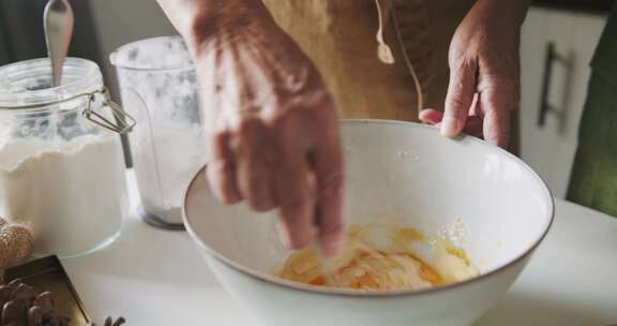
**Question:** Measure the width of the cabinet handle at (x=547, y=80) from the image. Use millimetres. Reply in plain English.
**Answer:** The breadth of the cabinet handle at (x=547, y=80) is about 12 millimetres.

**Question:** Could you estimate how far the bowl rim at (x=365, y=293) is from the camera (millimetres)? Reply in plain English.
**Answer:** The bowl rim at (x=365, y=293) appears at a camera distance of 638 millimetres.

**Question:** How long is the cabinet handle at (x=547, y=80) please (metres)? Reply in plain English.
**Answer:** The physical length of the cabinet handle at (x=547, y=80) comes to roughly 0.13 metres.

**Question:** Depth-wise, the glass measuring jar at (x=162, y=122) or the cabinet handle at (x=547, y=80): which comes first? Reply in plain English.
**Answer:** Of the glass measuring jar at (x=162, y=122) and the cabinet handle at (x=547, y=80), nearest the camera position is the glass measuring jar.

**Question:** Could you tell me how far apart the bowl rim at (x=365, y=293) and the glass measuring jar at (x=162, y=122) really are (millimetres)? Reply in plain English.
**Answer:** The actual distance between the bowl rim at (x=365, y=293) and the glass measuring jar at (x=162, y=122) is close to 338 millimetres.

